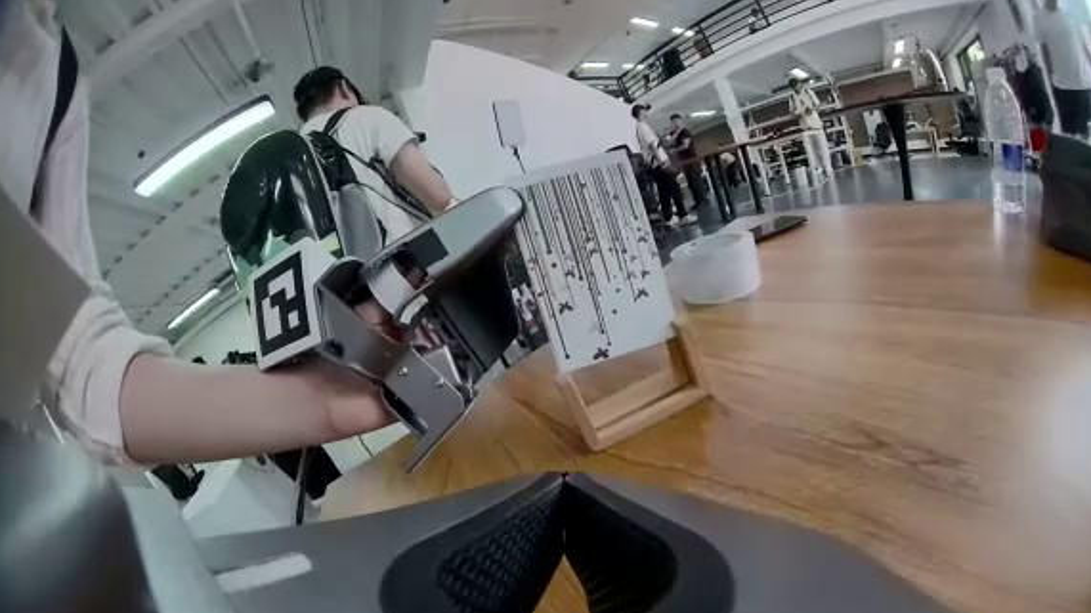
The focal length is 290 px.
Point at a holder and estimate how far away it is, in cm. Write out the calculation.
Pixel: (629, 392)
Opposite edges: (571, 416), (700, 356)
Apparent span = sqrt((700 - 571)^2 + (416 - 356)^2) = 142 px
Real span: about 10.0 cm
Distance from the camera = focal length * real span / apparent span = 290 * 10.0 / 142 = 20.4 cm
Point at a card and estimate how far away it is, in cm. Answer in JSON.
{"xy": [593, 256], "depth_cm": 18.8}
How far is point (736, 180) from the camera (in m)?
3.676
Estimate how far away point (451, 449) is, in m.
0.271
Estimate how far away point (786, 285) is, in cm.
29.2
